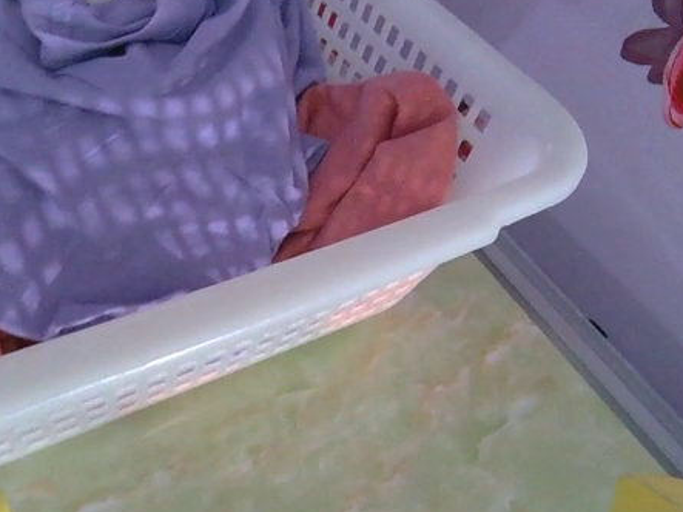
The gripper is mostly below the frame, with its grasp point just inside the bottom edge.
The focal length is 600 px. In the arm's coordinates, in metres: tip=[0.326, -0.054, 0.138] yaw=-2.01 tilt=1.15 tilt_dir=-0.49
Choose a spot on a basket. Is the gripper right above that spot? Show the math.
Basket: pixel (264, 313)
Spot straight below the gripper: below the image
Offset right in the image ≈ -0.008 m
Offset up in the image ≈ 0.054 m
Image right, in the arm's axes = (cos(yaw), sin(yaw)) = (cos(-2.01), sin(-2.01)) = (-0.425, -0.905)
Image up, in the arm's axes = (-sin(yaw), cos(yaw)) = (0.905, -0.425)
Move = offset right × image right + offset up × image up = -0.008 × (-0.425, -0.905) + 0.054 × (0.905, -0.425) = (0.052, -0.016) m
New position = tip + move = (0.326, -0.054) + (0.052, -0.016) = (0.378, -0.070) m
Length of the move = √(0.052² + (-0.016)²) = 0.054 m
Lined up (within 0.02 m)? 0.054 ≥ 0.02, so no
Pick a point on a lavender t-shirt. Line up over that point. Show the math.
Lavender t-shirt: pixel (79, 105)
Spot straight below the gripper: below the image
Offset right in the image ≈ -0.080 m
Offset up in the image ≈ 0.166 m
Image right, in the arm's axes = (cos(yaw), sin(yaw)) = (cos(-2.01), sin(-2.01)) = (-0.425, -0.905)
Image up, in the arm's axes = (-sin(yaw), cos(yaw)) = (0.905, -0.425)
Move = offset right × image right + offset up × image up = -0.080 × (-0.425, -0.905) + 0.166 × (0.905, -0.425) = (0.184, 0.002) m
New position = tip + move = (0.326, -0.054) + (0.184, 0.002) = (0.510, -0.052) m
Length of the move = √(0.184² + 0.002²) = 0.184 m
Lined up before moving (within 0.02 m)? 0.184 ≥ 0.02, so no
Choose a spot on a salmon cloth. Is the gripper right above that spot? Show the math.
Salmon cloth: pixel (380, 151)
Spot straight below the gripper: below the image
Offset right in the image ≈ 0.037 m
Offset up in the image ≈ 0.160 m
Image right, in the arm's axes = (cos(yaw), sin(yaw)) = (cos(-2.01), sin(-2.01)) = (-0.425, -0.905)
Image up, in the arm's axes = (-sin(yaw), cos(yaw)) = (0.905, -0.425)
Move = offset right × image right + offset up × image up = 0.037 × (-0.425, -0.905) + 0.160 × (0.905, -0.425) = (0.129, -0.101) m
New position = tip + move = (0.326, -0.054) + (0.129, -0.101) = (0.455, -0.155) m
Length of the move = √(0.129² + (-0.101)²) = 0.164 m
Lined up (within 0.02 m)? 0.164 ≥ 0.02, so no
